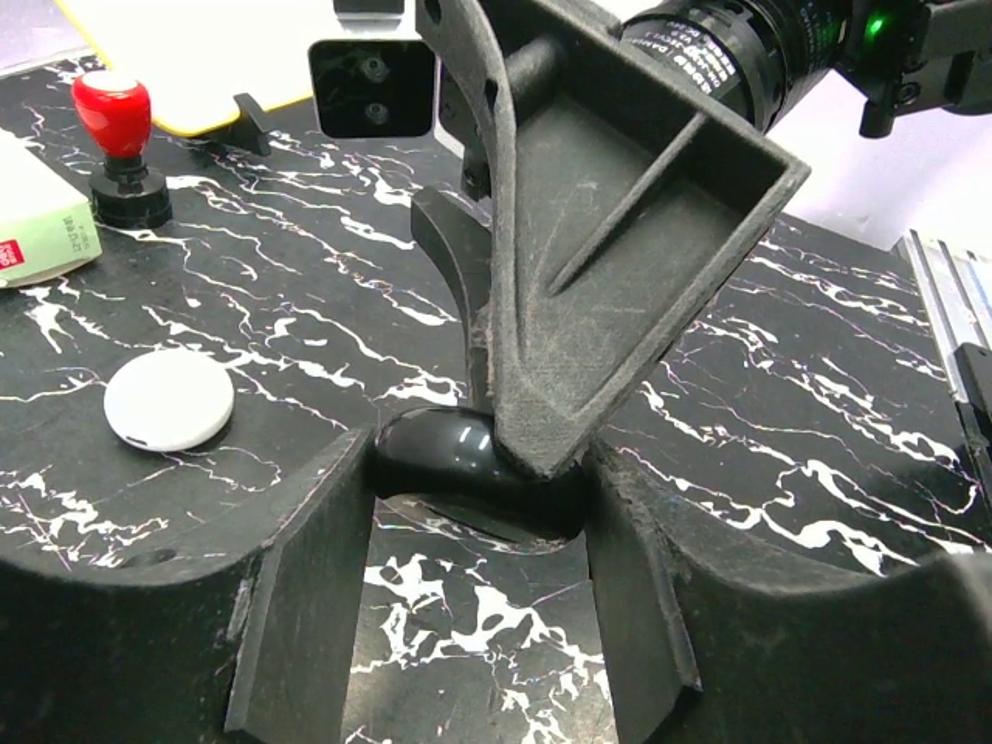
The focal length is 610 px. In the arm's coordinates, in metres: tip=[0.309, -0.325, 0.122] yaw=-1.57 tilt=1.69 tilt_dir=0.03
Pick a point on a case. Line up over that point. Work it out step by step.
Case: pixel (442, 450)
Spot straight below the gripper: (477, 453)
Gap right in the picture: about -0.012 m
Gap up in the picture: about -0.022 m
Picture right, in the arm's axes = (cos(yaw), sin(yaw)) = (cos(-1.57), sin(-1.57)) = (0.001, -1.000)
Picture up, in the arm's axes = (-sin(yaw), cos(yaw)) = (1.000, 0.001)
Move = gap right * picture right + gap up * picture up = -0.012 * (0.001, -1.000) + (-0.022) * (1.000, 0.001) = (-0.022, 0.012) m
New position = tip + move = (0.309, -0.325) + (-0.022, 0.012) = (0.287, -0.313) m
Length of the move = sqrt((-0.022)^2 + 0.012^2) = 0.025 m
Lined up before moving (within 0.02 m)? 0.025 >= 0.02, so no
